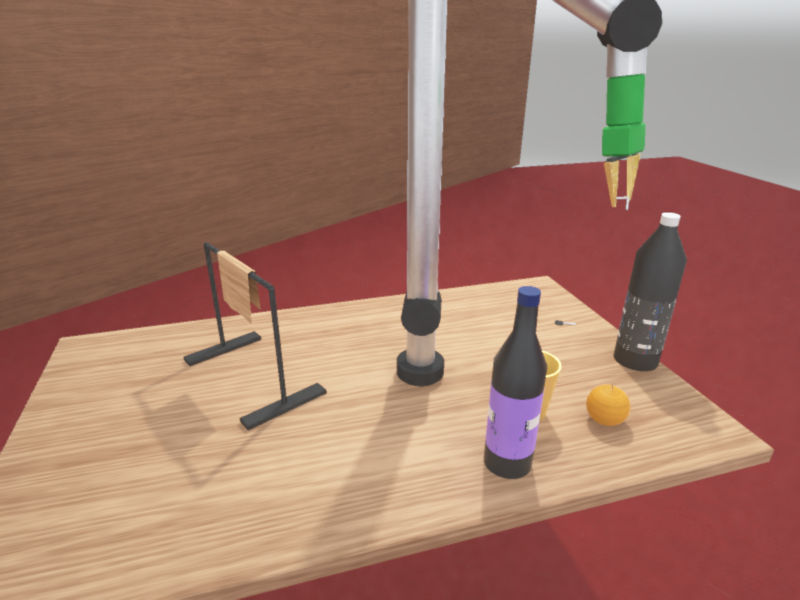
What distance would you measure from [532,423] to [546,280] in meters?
0.751

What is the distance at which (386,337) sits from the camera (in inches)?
46.47

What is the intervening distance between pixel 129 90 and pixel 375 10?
184.8 cm

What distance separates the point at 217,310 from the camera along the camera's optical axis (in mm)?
1081

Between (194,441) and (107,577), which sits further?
(194,441)

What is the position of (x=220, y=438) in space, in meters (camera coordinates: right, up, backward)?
(-0.299, -0.231, -0.888)

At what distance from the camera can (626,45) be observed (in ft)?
2.502

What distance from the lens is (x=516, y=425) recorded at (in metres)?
0.764

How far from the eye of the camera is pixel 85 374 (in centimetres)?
104.8

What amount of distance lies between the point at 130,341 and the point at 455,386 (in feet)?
2.330

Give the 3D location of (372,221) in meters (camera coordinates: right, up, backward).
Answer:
(-0.213, 0.608, -4.129)

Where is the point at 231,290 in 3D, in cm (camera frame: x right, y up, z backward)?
(-30.4, 1.7, -96.2)

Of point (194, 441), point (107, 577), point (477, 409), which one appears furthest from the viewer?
point (477, 409)

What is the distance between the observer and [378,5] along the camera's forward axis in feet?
12.271

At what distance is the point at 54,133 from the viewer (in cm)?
253.2

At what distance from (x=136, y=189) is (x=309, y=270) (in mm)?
1046

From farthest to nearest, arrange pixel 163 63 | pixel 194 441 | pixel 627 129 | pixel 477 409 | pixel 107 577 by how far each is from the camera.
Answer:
pixel 163 63 → pixel 477 409 → pixel 194 441 → pixel 627 129 → pixel 107 577

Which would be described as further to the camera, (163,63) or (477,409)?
(163,63)

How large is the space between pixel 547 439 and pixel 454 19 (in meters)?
4.308

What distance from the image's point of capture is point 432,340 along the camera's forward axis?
1.004 metres

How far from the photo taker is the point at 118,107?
2.704 m

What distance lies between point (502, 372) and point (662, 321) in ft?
1.505

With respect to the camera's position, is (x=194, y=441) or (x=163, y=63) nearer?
(x=194, y=441)
